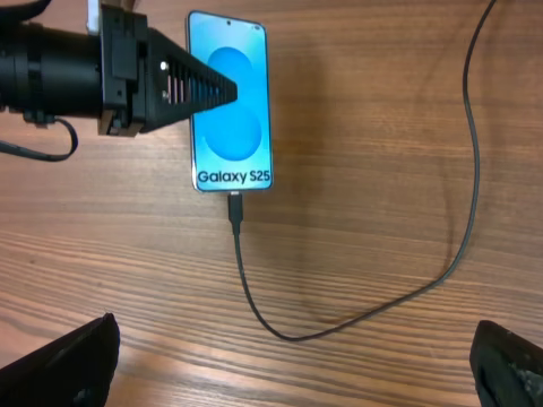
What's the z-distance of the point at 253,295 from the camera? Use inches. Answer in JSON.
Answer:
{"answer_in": 15.5}
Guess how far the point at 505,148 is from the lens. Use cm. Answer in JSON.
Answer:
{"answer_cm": 33.2}
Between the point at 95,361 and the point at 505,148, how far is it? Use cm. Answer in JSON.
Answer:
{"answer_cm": 36.9}
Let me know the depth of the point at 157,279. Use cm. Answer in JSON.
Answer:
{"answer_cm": 42.6}
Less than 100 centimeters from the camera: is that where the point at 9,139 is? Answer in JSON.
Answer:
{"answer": true}
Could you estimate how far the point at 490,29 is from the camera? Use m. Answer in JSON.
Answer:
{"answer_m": 0.341}
